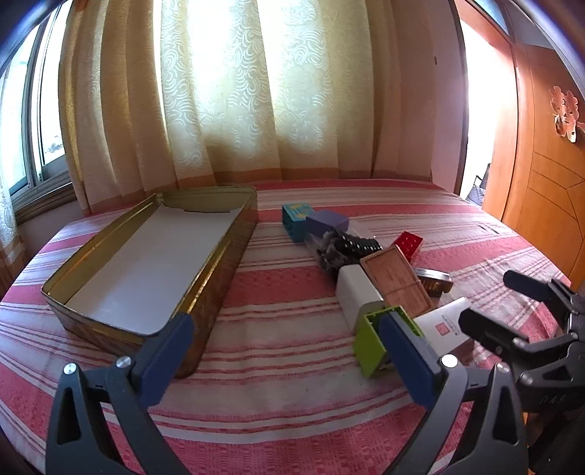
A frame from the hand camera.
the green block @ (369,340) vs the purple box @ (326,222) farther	The purple box.
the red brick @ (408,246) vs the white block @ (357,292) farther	The red brick.
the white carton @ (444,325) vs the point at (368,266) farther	The point at (368,266).
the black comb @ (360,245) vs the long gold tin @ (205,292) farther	The black comb.
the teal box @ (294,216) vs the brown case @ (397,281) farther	The teal box.
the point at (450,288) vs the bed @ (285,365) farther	The point at (450,288).
